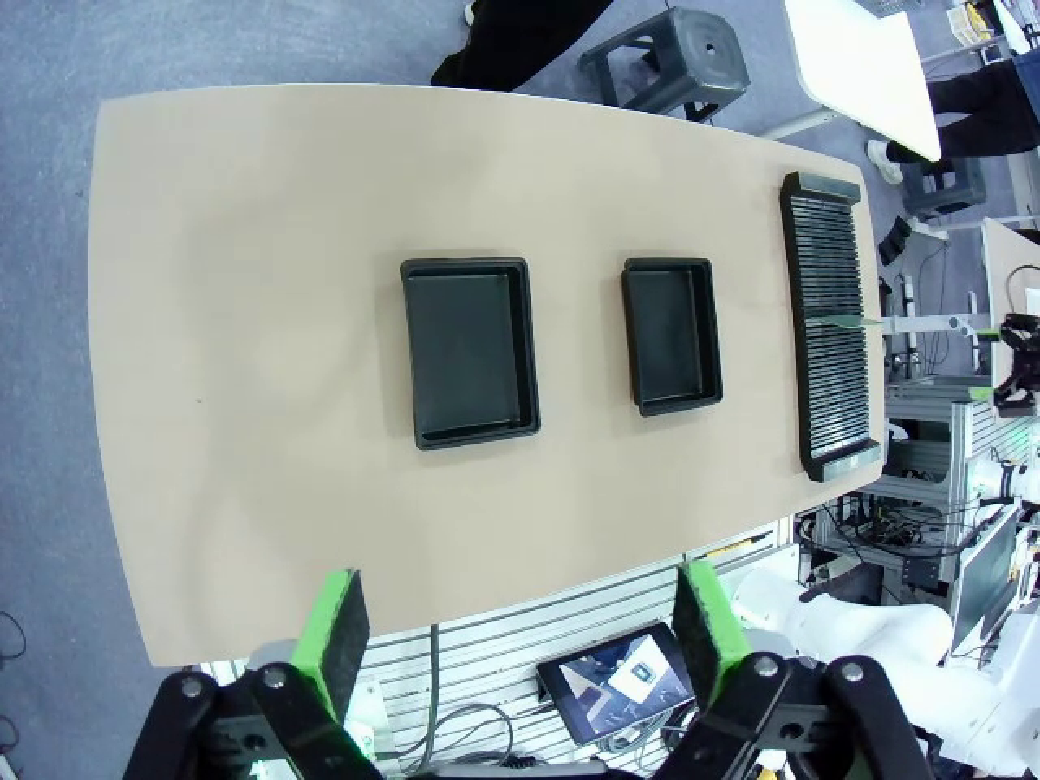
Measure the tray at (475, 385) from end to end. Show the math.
Physical size ≈ 18.7 cm
Edge pixels: (463, 261), (478, 440)
Size in the image = √((478 − 463)² + (440 − 261)²) = 180 px
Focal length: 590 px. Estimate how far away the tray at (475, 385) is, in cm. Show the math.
Distance from the camera = focal length × physical size / size in the image = 590 × 18.7 / 180 = 61.3 cm
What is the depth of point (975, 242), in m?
2.967
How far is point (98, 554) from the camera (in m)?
1.154
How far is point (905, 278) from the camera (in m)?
2.487
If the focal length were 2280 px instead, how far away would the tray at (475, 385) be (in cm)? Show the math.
Distance from the camera = focal length × physical size / size in the image = 2280 × 18.7 / 180 = 236.9 cm
